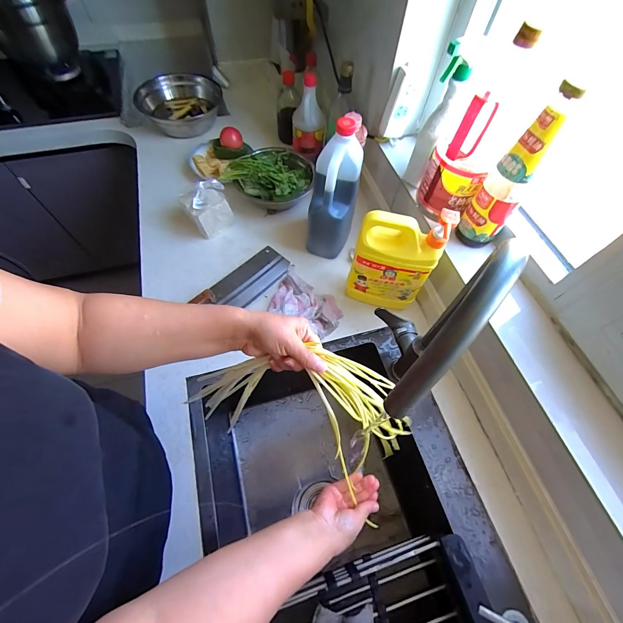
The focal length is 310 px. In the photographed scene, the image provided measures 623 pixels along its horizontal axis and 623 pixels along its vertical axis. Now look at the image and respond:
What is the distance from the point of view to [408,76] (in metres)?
0.642

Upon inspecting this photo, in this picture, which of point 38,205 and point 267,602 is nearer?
point 267,602

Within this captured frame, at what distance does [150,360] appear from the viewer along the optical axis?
37.1cm

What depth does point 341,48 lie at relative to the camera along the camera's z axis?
977 mm

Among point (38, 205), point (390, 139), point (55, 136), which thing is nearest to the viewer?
point (390, 139)

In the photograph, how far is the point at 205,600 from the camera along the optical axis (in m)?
0.297

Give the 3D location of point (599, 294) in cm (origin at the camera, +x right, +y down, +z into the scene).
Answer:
(41.2, -2.4, 44.1)

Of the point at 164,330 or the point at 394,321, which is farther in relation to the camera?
the point at 394,321

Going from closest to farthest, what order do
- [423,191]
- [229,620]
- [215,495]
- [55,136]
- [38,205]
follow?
[229,620] → [215,495] → [423,191] → [55,136] → [38,205]

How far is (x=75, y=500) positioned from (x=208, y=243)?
2.003 feet

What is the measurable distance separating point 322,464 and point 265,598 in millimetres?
414

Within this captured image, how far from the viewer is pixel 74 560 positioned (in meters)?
0.210

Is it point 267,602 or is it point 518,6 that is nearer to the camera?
point 267,602

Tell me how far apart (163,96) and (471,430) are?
4.489 feet

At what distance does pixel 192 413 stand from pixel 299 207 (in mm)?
553

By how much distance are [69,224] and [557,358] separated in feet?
5.573

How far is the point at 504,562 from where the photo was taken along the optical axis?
19.01 inches

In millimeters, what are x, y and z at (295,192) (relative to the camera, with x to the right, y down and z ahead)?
(-40, -299, 778)

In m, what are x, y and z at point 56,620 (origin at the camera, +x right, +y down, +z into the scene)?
(-0.159, 0.193, 0.193)

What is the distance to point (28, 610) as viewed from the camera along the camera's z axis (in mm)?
181

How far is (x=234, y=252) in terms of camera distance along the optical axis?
0.736 meters

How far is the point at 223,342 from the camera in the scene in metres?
0.381

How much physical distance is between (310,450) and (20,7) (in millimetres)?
1644
